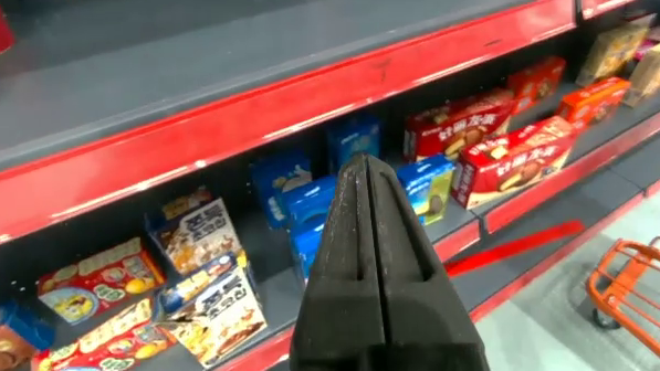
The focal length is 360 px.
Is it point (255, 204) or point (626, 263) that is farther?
point (626, 263)

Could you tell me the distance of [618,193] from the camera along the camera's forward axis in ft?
3.655

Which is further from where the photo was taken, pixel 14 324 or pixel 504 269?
pixel 504 269

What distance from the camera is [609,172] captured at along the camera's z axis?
1.169m

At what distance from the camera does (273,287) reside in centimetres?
56.4

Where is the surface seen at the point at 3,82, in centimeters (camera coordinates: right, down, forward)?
(-23.6, -7.5, 26.3)

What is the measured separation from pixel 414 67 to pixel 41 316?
2.055 feet

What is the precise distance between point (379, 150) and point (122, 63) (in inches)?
21.23

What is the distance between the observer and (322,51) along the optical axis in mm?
270

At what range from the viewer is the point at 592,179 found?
1150 millimetres

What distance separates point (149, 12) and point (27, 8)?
13.9 cm

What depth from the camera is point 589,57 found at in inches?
34.06

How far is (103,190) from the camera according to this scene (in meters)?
0.231

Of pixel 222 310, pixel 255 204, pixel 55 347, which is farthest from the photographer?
pixel 255 204

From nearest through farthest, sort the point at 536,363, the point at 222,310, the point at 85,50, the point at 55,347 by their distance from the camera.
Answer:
the point at 85,50, the point at 222,310, the point at 55,347, the point at 536,363

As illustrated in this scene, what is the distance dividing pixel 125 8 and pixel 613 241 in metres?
1.398

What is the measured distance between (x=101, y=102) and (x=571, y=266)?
126.2cm

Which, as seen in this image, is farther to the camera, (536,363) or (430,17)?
(536,363)

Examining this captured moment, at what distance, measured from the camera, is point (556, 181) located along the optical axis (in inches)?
28.04

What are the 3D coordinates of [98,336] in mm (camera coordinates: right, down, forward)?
(-278, 182, 432)

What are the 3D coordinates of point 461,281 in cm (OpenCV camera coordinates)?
(34.6, 25.1, 94.0)

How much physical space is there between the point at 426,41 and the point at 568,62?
0.890 metres

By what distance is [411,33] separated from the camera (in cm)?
29.1
